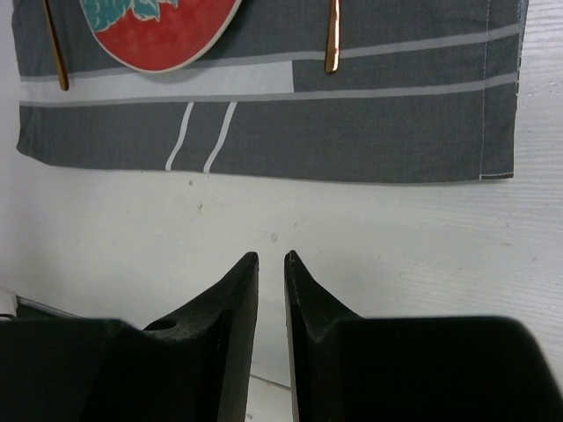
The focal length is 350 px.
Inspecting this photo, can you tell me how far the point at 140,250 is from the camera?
41.7cm

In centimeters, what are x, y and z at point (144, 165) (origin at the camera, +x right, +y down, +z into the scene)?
(-15.2, -5.3, 38.1)

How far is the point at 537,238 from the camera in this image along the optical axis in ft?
0.79

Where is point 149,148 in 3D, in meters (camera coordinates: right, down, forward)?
(-0.143, -0.070, 0.373)

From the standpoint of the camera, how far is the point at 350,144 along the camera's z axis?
0.28 m

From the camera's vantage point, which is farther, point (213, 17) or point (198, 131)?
point (198, 131)

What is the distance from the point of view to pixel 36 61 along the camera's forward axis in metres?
0.42

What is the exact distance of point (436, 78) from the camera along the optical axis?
244 millimetres

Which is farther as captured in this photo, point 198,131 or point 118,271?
point 118,271

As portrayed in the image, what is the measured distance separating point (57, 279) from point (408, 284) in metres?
0.49

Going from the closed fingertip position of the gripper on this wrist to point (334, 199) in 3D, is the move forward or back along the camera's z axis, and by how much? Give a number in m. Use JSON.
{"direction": "forward", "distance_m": 0.151}

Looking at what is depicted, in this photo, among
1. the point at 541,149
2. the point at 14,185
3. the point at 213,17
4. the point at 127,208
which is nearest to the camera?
the point at 541,149

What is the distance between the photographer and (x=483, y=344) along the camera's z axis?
1.25 inches

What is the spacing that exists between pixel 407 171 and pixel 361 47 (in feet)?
0.33

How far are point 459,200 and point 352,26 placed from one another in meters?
0.15

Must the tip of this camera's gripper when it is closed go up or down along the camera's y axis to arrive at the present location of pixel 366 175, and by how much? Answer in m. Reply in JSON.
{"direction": "up", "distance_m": 0.050}

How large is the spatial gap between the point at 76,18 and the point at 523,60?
435 mm

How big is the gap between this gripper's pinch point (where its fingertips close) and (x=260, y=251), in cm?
19.6

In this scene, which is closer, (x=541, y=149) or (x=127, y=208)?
(x=541, y=149)

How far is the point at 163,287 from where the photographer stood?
0.41 metres

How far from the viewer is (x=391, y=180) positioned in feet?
0.89

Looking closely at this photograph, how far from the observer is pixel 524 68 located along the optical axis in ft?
0.74

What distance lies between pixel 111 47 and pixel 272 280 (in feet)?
0.93

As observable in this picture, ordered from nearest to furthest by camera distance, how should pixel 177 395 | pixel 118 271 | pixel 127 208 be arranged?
pixel 177 395 → pixel 127 208 → pixel 118 271

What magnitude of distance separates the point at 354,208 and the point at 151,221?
237mm

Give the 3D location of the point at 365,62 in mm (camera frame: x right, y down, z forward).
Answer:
(62, -114, 262)

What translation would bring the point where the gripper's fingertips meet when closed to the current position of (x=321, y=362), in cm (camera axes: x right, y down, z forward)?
(1.0, -0.2, -10.9)
